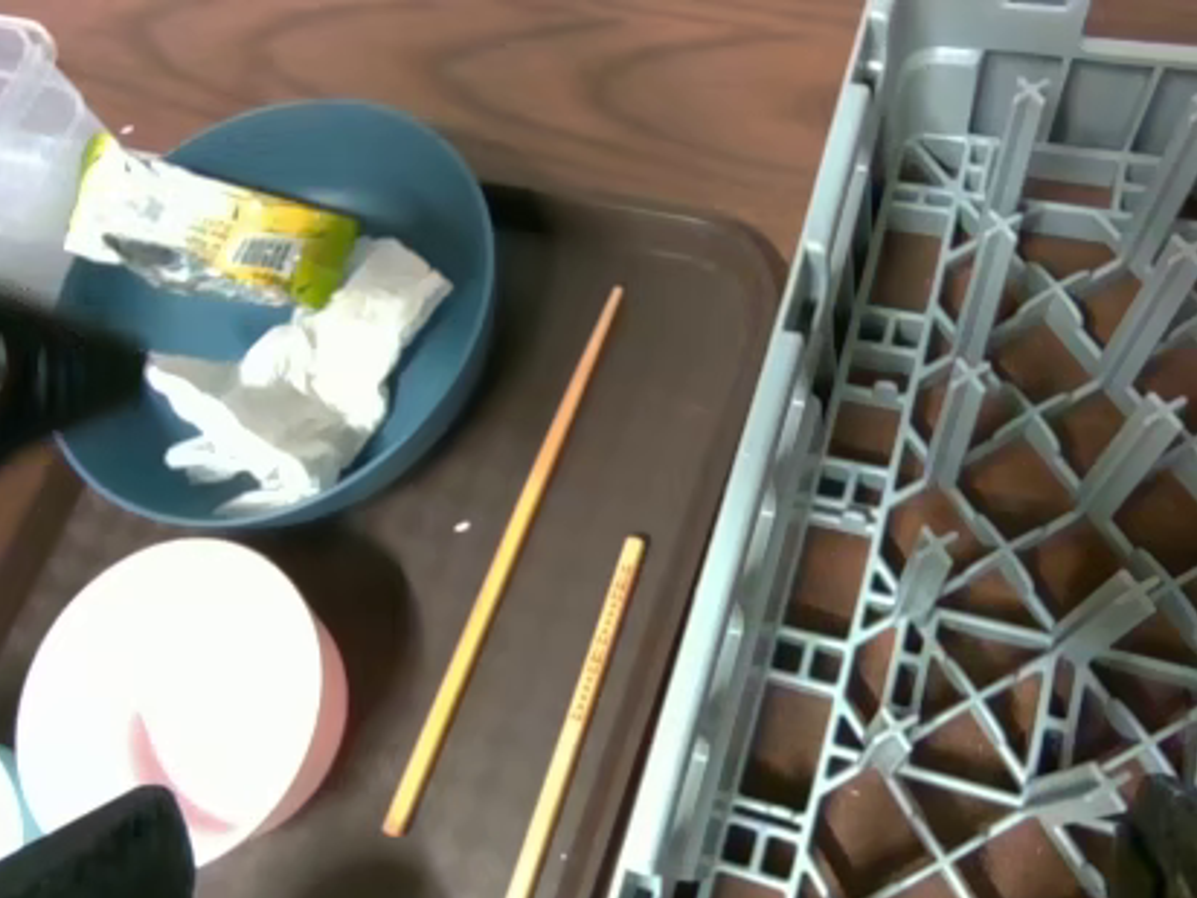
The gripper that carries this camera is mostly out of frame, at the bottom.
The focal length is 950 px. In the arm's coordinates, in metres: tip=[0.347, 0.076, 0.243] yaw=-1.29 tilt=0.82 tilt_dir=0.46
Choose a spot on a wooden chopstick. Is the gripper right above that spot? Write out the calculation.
Wooden chopstick: pixel (460, 666)
Where the gripper would land: (771, 884)
Gap right in the picture ≈ -0.116 m
Gap up in the picture ≈ 0.077 m
Picture right, in the arm's axes = (cos(yaw), sin(yaw)) = (cos(-1.29), sin(-1.29)) = (0.277, -0.961)
Picture up, in the arm's axes = (-sin(yaw), cos(yaw)) = (0.961, 0.277)
Move = gap right × picture right + gap up × picture up = -0.116 × (0.277, -0.961) + 0.077 × (0.961, 0.277) = (0.042, 0.133) m
Target = tip + move = (0.347, 0.076) + (0.042, 0.133) = (0.389, 0.209) m
Length of the move = √(0.042² + 0.133²) = 0.139 m
Lined up (within 0.02 m)? 0.139 ≥ 0.02, so no
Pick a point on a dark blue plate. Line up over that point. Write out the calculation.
Dark blue plate: pixel (338, 155)
Where the gripper would land: (771, 884)
Gap right in the picture ≈ -0.179 m
Gap up in the picture ≈ 0.303 m
Picture right, in the arm's axes = (cos(yaw), sin(yaw)) = (cos(-1.29), sin(-1.29)) = (0.277, -0.961)
Picture up, in the arm's axes = (-sin(yaw), cos(yaw)) = (0.961, 0.277)
Move = gap right × picture right + gap up × picture up = -0.179 × (0.277, -0.961) + 0.303 × (0.961, 0.277) = (0.242, 0.256) m
Target = tip + move = (0.347, 0.076) + (0.242, 0.256) = (0.589, 0.332) m
Length of the move = √(0.242² + 0.256²) = 0.352 m
Already lined up (within 0.02 m)? 0.352 ≥ 0.02, so no
